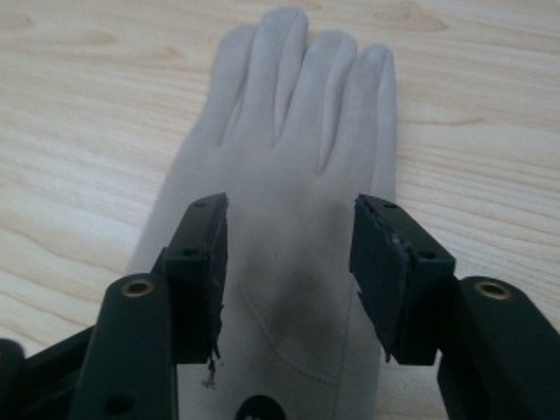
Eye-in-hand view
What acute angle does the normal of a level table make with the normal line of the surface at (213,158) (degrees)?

26 degrees

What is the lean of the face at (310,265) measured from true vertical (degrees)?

87 degrees

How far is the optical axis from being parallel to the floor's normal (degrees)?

29 degrees

